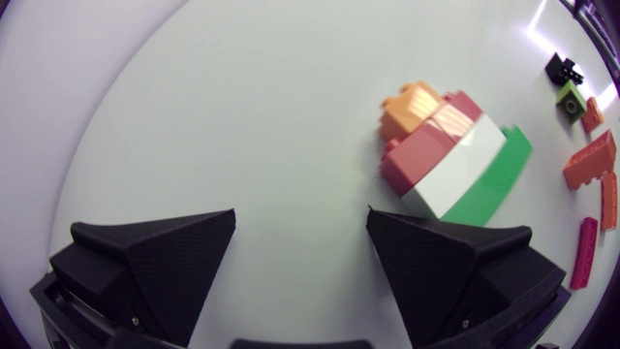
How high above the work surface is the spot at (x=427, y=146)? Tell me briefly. It's 31 millimeters up.
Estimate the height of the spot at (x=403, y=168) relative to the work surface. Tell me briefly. It's 30 millimeters up.
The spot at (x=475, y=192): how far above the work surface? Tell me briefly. It's 30 millimeters up.
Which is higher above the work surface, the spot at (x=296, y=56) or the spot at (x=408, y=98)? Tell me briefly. The spot at (x=408, y=98) is higher.
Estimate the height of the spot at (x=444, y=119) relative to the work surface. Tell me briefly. Its height is 31 millimeters.
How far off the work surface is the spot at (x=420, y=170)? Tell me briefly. It's 31 millimeters up.
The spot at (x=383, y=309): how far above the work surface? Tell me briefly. It's 0 millimeters up.
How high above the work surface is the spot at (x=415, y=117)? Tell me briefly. Its height is 30 millimeters.
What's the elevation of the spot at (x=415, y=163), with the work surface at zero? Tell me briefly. It's 31 millimeters up.
